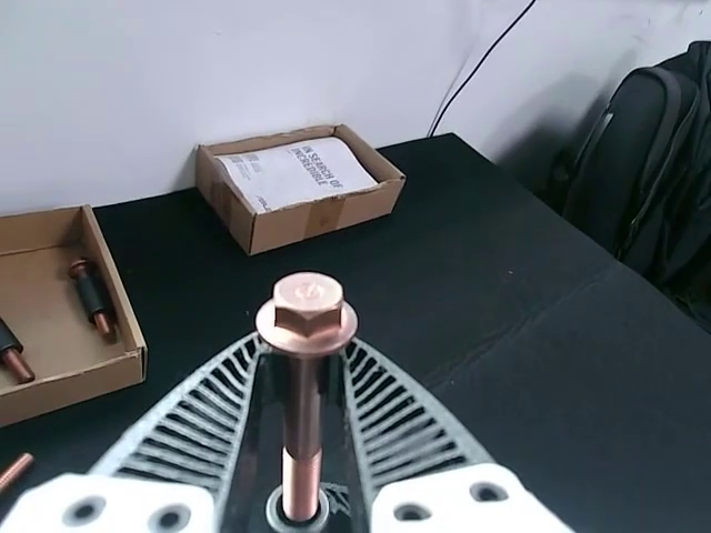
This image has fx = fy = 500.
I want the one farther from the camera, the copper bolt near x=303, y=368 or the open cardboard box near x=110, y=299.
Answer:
the open cardboard box
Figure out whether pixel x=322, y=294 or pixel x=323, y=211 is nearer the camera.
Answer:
pixel x=322, y=294
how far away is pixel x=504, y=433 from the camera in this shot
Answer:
415 millimetres
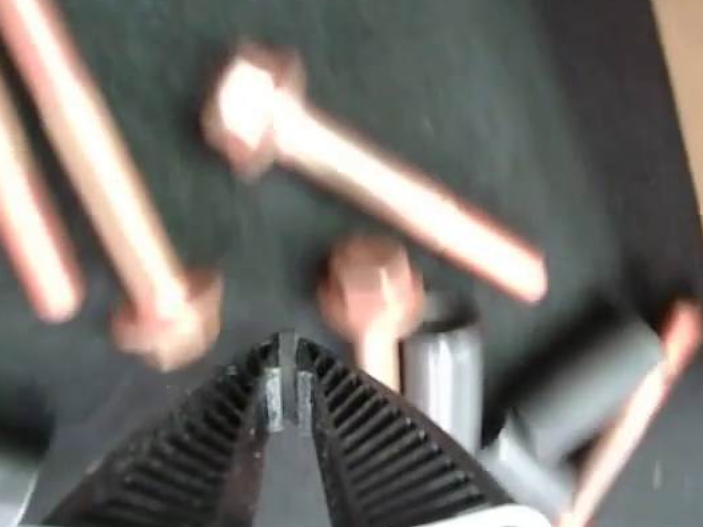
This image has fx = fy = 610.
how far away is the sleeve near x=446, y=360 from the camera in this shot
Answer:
127 millimetres
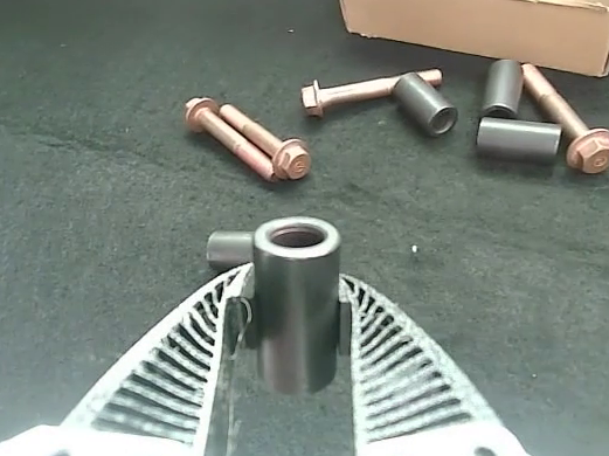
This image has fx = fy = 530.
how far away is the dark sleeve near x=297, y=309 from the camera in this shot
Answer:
115 millimetres
